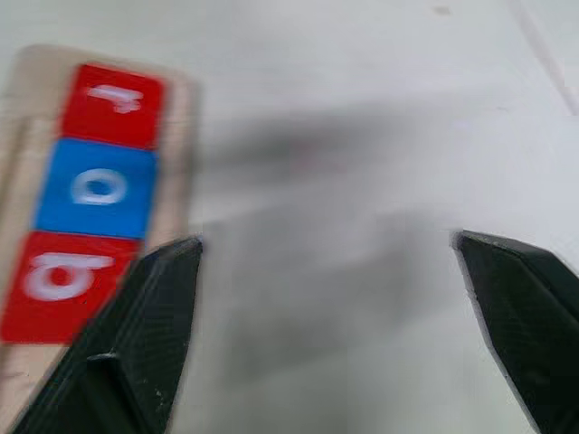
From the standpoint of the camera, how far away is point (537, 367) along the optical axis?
0.069 m

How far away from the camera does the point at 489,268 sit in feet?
0.279

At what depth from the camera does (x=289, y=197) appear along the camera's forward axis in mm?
150

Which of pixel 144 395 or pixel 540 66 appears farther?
pixel 540 66

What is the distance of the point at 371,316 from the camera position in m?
0.140

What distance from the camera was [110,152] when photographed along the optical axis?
0.393 ft

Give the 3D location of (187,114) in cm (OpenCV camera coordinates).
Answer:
(-4.0, -4.2, 14.7)

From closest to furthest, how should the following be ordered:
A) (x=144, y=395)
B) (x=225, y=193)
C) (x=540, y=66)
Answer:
(x=144, y=395), (x=225, y=193), (x=540, y=66)

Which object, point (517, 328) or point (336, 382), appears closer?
point (517, 328)

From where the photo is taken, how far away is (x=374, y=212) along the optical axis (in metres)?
0.158

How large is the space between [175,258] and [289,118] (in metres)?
0.101

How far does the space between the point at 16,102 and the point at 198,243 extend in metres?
0.096

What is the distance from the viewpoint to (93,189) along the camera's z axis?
0.114 m

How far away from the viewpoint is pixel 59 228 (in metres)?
0.106

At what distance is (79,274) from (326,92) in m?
0.129

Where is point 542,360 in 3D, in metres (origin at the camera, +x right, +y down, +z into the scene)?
(0.049, 0.028, 0.068)

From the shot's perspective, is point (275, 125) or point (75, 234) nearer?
point (75, 234)

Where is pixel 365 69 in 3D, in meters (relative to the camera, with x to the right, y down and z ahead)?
(0.041, -0.075, 0.182)

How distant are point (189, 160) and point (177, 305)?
0.074 meters

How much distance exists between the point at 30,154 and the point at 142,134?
0.129 feet

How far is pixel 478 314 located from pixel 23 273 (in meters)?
0.154

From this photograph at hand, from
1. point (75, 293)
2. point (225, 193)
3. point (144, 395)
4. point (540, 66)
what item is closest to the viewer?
point (144, 395)

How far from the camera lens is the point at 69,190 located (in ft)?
0.364
